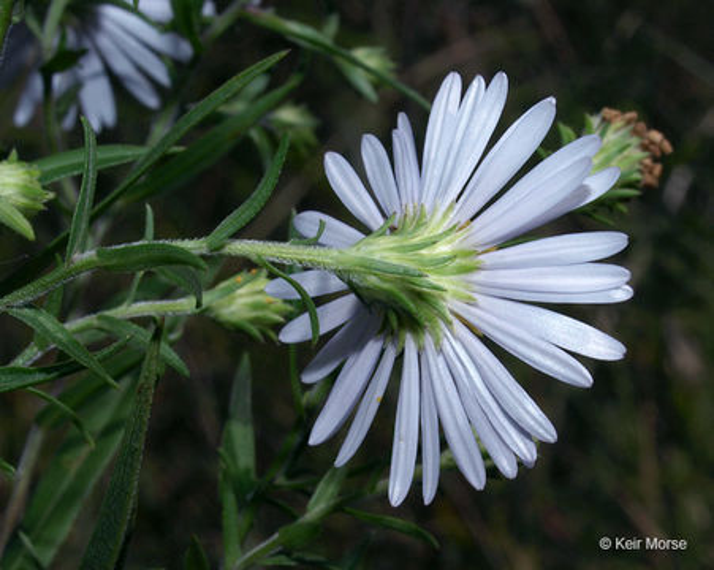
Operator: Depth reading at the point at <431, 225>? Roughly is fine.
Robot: about 9 cm
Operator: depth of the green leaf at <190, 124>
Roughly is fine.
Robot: about 9 cm
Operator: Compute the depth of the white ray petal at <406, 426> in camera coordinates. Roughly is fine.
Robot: about 8 cm
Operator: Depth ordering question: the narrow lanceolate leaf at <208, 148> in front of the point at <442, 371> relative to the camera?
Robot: nope
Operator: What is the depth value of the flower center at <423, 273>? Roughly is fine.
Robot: about 8 cm
